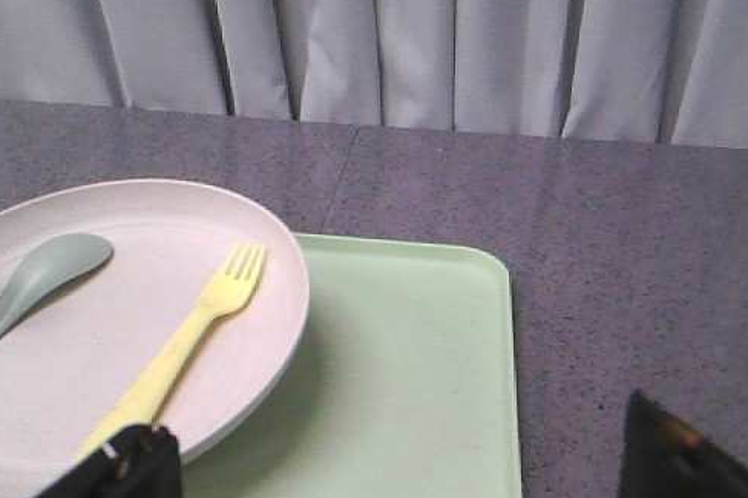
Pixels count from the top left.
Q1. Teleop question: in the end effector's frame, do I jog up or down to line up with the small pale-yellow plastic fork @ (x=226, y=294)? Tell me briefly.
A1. The gripper should go down.

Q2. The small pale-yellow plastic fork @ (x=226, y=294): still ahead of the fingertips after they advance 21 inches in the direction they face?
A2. no

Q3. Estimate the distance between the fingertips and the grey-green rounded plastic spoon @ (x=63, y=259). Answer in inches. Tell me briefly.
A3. That's about 16.0 inches.

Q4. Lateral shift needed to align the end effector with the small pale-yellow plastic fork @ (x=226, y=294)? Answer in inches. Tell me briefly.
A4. 3.9 inches left.

